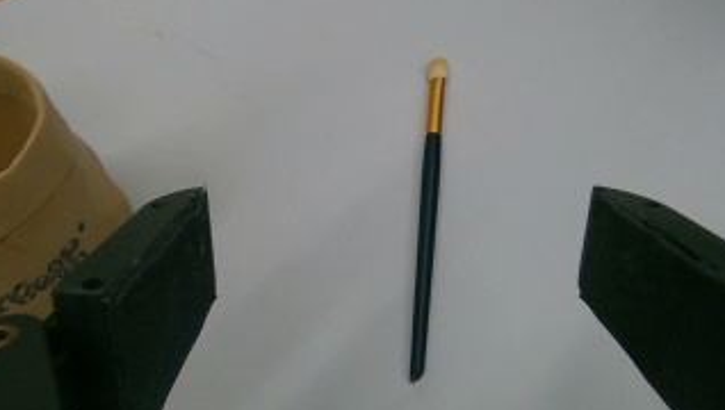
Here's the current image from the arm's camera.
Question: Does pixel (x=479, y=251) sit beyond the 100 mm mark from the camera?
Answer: Yes.

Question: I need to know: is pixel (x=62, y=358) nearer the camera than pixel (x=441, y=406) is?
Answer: Yes.

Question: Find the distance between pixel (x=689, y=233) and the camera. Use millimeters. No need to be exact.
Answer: About 80 mm.

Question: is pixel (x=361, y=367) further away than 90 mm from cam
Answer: Yes.

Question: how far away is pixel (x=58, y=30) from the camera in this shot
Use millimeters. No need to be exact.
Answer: About 276 mm.

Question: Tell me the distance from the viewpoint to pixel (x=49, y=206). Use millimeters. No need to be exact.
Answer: About 157 mm.

